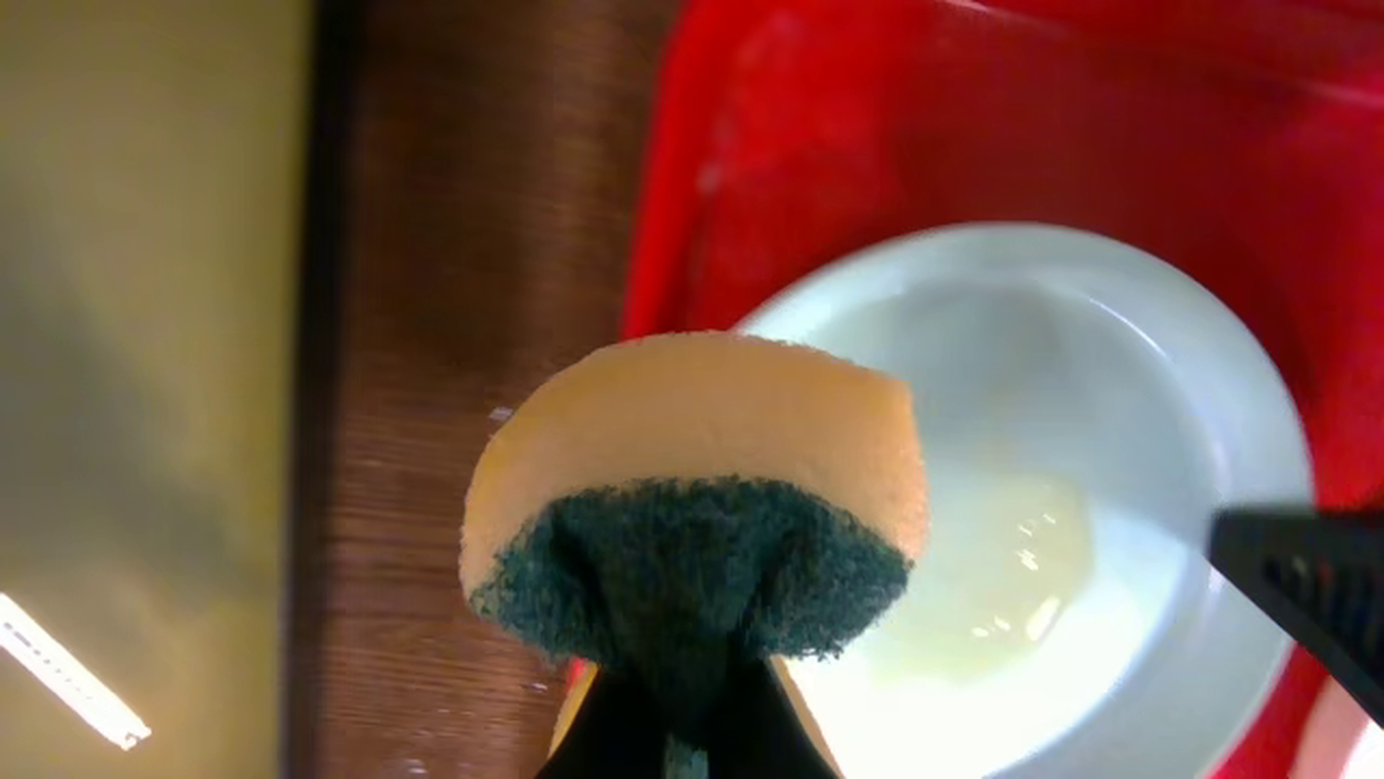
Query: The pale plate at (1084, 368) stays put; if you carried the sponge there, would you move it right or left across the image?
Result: right
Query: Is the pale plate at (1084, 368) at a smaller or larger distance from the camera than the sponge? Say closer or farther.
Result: farther
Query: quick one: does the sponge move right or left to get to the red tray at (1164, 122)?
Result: right
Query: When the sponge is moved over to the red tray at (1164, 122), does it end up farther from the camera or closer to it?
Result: farther
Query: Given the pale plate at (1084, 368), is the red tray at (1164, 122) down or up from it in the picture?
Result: up
